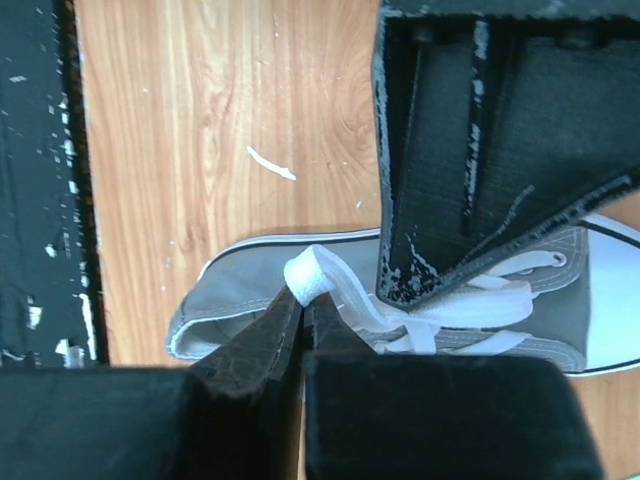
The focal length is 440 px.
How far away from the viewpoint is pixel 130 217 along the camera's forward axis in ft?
0.871

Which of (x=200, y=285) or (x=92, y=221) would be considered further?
(x=92, y=221)

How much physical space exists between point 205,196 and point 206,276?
0.192 feet

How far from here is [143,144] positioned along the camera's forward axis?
0.853 feet

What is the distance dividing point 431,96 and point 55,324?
0.276 m

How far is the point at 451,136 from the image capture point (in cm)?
10.2

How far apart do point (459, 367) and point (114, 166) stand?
27.1 centimetres

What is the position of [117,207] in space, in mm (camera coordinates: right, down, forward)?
(-123, -20, 266)

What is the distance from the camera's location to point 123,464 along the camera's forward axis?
1.18 inches

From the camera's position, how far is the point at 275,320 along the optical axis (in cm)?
10.8

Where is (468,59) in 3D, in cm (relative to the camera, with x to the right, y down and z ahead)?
(3.2, -3.9, 9.3)

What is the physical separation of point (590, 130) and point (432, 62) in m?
0.037

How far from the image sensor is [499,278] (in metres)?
0.195

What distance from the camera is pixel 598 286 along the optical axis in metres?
0.202

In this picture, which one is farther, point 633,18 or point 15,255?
point 15,255

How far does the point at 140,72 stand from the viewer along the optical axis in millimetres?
255

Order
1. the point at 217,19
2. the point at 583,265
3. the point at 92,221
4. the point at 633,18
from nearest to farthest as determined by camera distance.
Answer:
the point at 633,18
the point at 583,265
the point at 217,19
the point at 92,221

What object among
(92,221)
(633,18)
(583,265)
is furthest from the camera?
(92,221)

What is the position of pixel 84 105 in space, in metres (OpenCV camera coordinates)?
(-0.141, -0.081, 0.261)

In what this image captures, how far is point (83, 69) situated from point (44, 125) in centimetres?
4.2

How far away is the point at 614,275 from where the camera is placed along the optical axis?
0.665 ft

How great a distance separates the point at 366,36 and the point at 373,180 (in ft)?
0.264
